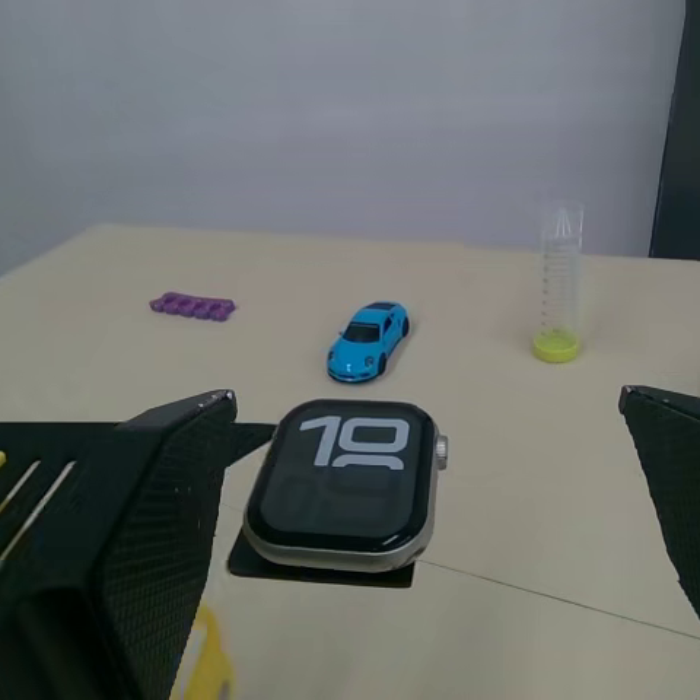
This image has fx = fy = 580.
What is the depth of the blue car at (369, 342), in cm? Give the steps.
True size ≈ 4.2 cm
Endpoints: (346, 328), (389, 355)
Apparent size = √((389 - 346)² + (355 - 328)²) = 51 px
Distance from the camera = focal length × true size / apparent size = 580 × 4.2 / 51 = 47.8 cm
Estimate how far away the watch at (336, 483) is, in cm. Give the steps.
True size ≈ 3.3 cm
Endpoints: (258, 476), (435, 492)
Apparent size = √((435 - 258)² + (492 - 476)²) = 178 px
Distance from the camera = focal length × true size / apparent size = 580 × 3.3 / 178 = 10.8 cm
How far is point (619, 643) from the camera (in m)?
0.258
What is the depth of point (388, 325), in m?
0.477
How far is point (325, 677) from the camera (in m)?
0.261
